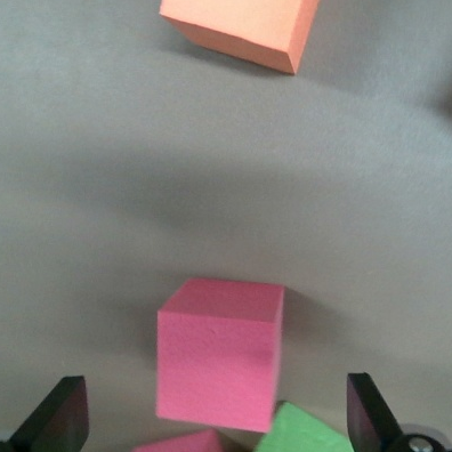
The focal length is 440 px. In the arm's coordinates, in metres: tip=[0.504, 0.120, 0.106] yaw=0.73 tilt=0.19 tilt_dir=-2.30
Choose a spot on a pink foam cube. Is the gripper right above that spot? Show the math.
Pink foam cube: pixel (219, 327)
Going straight down, the gripper lands at: (241, 334)
Gap right in the picture ≈ -0.010 m
Gap up in the picture ≈ 0.002 m
Picture right, in the arm's axes = (cos(yaw), sin(yaw)) = (cos(0.73), sin(0.73)) = (0.745, 0.667)
Picture up, in the arm's axes = (-sin(yaw), cos(yaw)) = (-0.667, 0.745)
Move = gap right * picture right + gap up * picture up = -0.010 * (0.745, 0.667) + 0.002 * (-0.667, 0.745) = (-0.009, -0.005) m
Goal = tip + move = (0.504, 0.120) + (-0.009, -0.005) = (0.495, 0.115) m
Length of the move = sqrt((-0.009)^2 + (-0.005)^2) = 0.010 m
Lined up (within 0.02 m)? 0.010 < 0.02, so yes
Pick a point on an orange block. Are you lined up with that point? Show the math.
Orange block: pixel (242, 0)
Going straight down, the gripper lands at: (241, 334)
Gap right in the picture ≈ 0.002 m
Gap up in the picture ≈ 0.150 m
Picture right, in the arm's axes = (cos(yaw), sin(yaw)) = (cos(0.73), sin(0.73)) = (0.745, 0.667)
Picture up, in the arm's axes = (-sin(yaw), cos(yaw)) = (-0.667, 0.745)
Move = gap right * picture right + gap up * picture up = 0.002 * (0.745, 0.667) + 0.150 * (-0.667, 0.745) = (-0.099, 0.113) m
Goal = tip + move = (0.504, 0.120) + (-0.099, 0.113) = (0.405, 0.233) m
Length of the move = sqrt((-0.099)^2 + 0.113^2) = 0.150 m
Lined up (within 0.02 m)? 0.150 >= 0.02, so no
